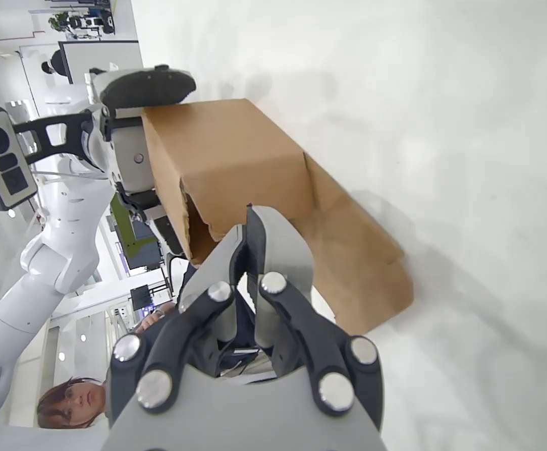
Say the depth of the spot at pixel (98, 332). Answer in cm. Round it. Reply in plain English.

537cm, roughly.

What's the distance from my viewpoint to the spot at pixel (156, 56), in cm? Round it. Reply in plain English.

Looks like 36cm.

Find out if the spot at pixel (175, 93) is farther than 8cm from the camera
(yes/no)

yes

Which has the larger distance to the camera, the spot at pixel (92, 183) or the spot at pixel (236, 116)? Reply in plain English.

My answer is the spot at pixel (92, 183).

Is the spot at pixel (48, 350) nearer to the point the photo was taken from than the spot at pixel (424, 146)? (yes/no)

no

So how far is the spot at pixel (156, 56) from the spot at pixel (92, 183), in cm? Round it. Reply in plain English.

Just about 23cm.

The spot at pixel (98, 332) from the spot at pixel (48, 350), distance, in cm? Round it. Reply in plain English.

It comes to 105cm.

